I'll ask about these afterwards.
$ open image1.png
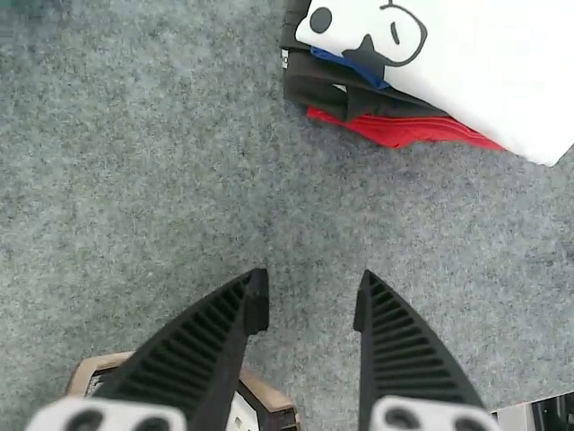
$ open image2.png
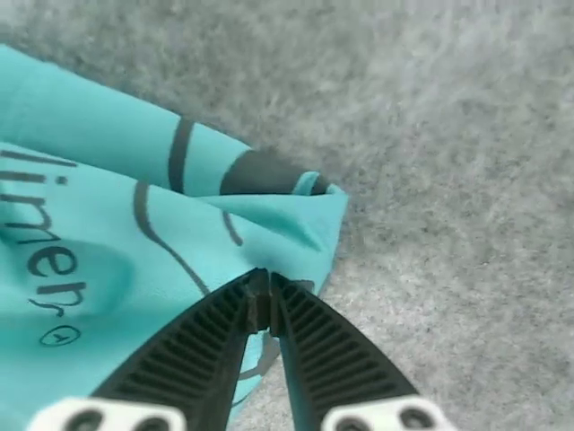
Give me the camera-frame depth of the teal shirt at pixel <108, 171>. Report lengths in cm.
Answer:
Looks like 11.1 centimeters.
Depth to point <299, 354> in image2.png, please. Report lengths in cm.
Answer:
That's 9.1 centimeters.
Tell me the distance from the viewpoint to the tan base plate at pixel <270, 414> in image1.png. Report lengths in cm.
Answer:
Approximately 26.1 centimeters.
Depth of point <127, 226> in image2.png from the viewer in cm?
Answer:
Around 11.6 centimeters.
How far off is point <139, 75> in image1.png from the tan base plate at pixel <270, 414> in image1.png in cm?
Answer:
Roughly 22.0 centimeters.
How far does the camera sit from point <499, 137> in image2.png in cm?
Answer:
Roughly 12.9 centimeters.
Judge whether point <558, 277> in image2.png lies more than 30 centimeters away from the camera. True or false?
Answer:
false
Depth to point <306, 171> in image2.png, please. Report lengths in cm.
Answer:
Estimated at 13.3 centimeters.
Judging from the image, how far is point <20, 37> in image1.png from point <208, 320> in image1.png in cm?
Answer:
Best guess: 20.5 centimeters.
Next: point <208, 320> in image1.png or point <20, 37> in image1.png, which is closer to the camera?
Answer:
Point <208, 320> in image1.png is closer.
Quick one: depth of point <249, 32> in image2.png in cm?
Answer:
Roughly 11.9 centimeters from the viewpoint.
